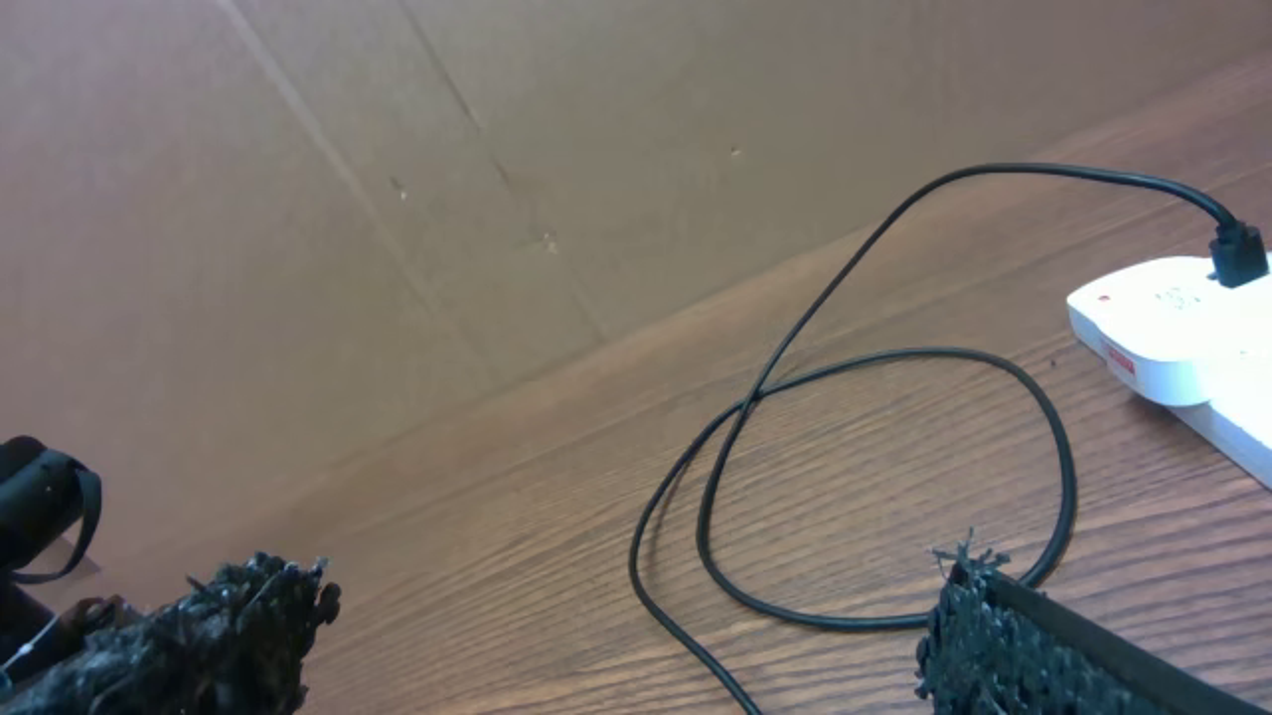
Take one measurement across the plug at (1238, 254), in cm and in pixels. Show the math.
True size ~ 2.3 cm
Opposite edges: (1231, 224), (1246, 282)
Size in pixels = sqrt((1246 - 1231)**2 + (282 - 224)**2) = 60 px
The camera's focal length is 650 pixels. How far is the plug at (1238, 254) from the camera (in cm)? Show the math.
Depth = focal length * true size / size in pixels = 650 * 2.3 / 60 = 24.9 cm
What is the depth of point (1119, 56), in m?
0.510
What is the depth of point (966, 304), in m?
0.417
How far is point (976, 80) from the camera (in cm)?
52.8
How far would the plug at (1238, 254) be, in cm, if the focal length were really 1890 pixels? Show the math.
Depth = focal length * true size / size in pixels = 1890 * 2.3 / 60 = 72.5 cm
